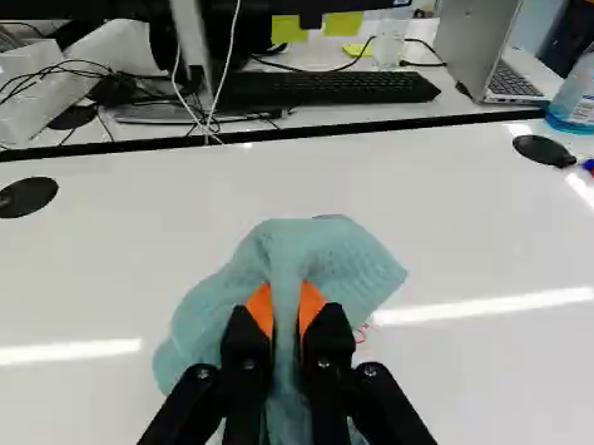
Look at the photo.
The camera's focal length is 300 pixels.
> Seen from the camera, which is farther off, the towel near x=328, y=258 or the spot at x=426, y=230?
the spot at x=426, y=230
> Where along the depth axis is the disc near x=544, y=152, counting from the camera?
52.6 centimetres
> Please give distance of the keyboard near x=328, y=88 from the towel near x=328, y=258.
49.1 centimetres
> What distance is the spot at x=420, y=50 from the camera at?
81.9 centimetres
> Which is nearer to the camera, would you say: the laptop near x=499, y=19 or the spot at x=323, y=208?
the spot at x=323, y=208
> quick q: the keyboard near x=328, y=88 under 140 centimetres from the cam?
yes
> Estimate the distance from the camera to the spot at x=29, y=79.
51.9 centimetres
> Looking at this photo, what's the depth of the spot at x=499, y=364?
28.2 centimetres
